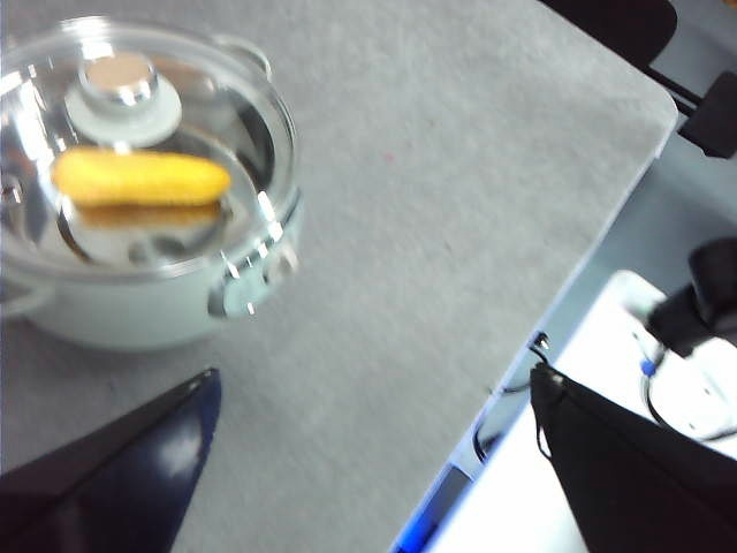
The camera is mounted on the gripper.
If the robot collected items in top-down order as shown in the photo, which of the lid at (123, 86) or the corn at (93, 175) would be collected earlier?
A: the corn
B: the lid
B
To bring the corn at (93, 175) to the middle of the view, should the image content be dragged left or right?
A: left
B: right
B
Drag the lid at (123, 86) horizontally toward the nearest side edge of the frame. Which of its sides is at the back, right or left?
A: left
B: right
B
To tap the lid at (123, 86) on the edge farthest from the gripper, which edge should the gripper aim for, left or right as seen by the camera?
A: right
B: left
B
